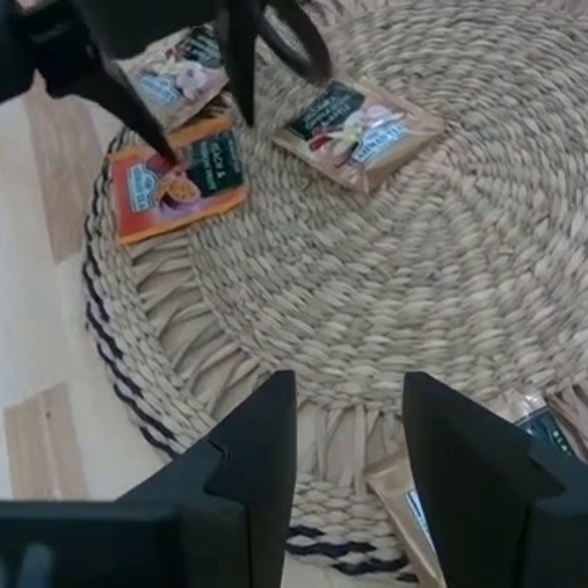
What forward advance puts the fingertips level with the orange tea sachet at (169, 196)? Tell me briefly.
That'd be 199 mm.

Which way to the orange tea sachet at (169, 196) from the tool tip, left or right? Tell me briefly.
For the orange tea sachet at (169, 196), it's left.

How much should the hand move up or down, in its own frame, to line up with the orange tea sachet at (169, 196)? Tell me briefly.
Estimate: 5 mm up.

